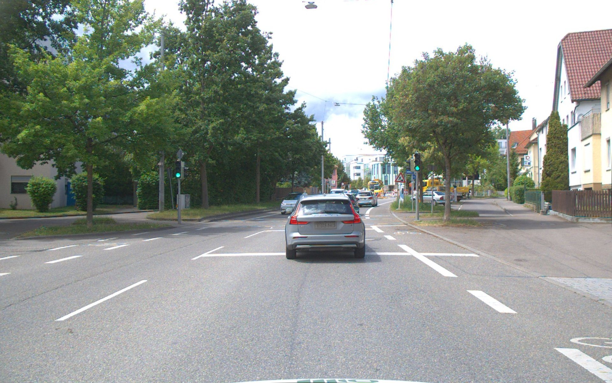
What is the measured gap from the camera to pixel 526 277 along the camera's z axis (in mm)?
9490

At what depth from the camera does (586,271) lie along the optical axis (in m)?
10.1

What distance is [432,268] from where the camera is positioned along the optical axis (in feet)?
34.3

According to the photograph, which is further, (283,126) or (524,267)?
(283,126)

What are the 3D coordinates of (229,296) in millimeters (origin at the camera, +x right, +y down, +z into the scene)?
(-1230, 1547, 7762)

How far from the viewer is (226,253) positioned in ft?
44.1

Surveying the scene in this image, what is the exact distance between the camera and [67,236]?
1991 centimetres

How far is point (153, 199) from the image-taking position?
40955 millimetres

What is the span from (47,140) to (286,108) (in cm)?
2922

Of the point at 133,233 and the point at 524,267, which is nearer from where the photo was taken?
the point at 524,267

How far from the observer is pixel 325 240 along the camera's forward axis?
10990 millimetres

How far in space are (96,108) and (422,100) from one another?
1287 cm

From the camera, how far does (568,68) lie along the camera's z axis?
3913 centimetres

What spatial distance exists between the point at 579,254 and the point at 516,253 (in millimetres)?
1501

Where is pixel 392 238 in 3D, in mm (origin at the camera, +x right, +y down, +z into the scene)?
(2637, 1546, 16613)

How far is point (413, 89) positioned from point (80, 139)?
13792 mm

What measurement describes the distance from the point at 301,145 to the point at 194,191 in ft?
33.8

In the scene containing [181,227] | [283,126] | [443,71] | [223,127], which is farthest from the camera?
[283,126]

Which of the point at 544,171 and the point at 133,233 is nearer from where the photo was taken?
the point at 133,233

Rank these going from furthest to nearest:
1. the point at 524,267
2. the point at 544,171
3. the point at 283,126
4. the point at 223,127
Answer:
the point at 283,126
the point at 544,171
the point at 223,127
the point at 524,267

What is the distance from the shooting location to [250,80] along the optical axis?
34385 mm

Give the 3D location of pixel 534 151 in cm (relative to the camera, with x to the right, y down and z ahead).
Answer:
(3000, -467, 6908)

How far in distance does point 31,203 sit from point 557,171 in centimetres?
3837
